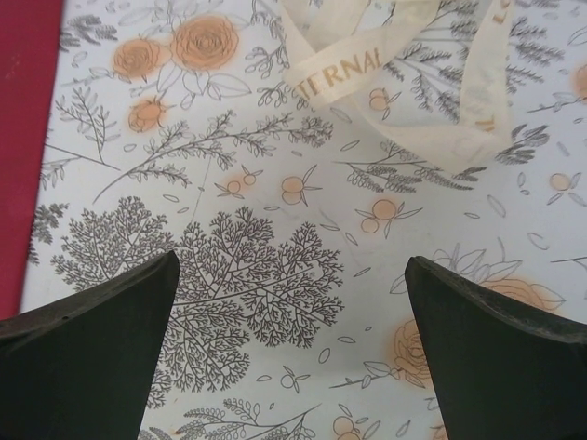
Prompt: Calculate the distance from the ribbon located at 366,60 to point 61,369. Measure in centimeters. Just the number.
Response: 16.7

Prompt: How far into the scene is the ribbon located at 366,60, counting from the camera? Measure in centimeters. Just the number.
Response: 17.3

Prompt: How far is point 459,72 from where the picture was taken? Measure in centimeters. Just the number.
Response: 20.1

